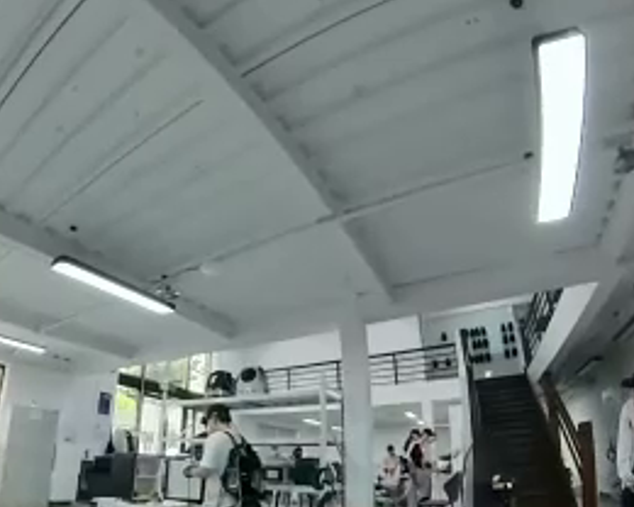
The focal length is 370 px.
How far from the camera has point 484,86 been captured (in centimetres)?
195.0

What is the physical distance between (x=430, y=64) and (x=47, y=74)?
181.1cm

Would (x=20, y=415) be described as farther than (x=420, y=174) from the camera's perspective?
Yes

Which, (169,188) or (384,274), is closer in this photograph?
(169,188)

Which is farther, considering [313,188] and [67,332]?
[67,332]

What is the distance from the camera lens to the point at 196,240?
113.97 inches

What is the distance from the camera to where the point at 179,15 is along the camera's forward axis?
139.0cm

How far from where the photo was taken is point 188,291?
3.65 meters

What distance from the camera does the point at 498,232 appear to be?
309.7 cm

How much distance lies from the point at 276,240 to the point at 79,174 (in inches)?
59.67

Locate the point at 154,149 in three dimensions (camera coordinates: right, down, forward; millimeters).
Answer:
(-898, -644, 2061)

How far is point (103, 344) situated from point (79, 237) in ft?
8.19

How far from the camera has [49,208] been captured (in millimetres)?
2290

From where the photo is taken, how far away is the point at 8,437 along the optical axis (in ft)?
12.17

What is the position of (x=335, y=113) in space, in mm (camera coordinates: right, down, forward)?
(116, -732, 2045)

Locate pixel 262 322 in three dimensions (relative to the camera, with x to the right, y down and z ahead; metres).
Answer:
(-0.624, 0.809, 4.357)

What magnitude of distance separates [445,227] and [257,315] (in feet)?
7.56

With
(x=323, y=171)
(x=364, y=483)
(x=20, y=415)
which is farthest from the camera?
(x=20, y=415)

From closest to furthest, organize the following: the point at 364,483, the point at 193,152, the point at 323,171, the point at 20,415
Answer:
the point at 193,152
the point at 323,171
the point at 364,483
the point at 20,415

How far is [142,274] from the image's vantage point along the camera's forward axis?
327.7 centimetres

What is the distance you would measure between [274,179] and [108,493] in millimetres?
3308

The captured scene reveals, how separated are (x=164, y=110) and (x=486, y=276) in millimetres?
3040

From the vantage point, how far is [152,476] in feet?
9.30
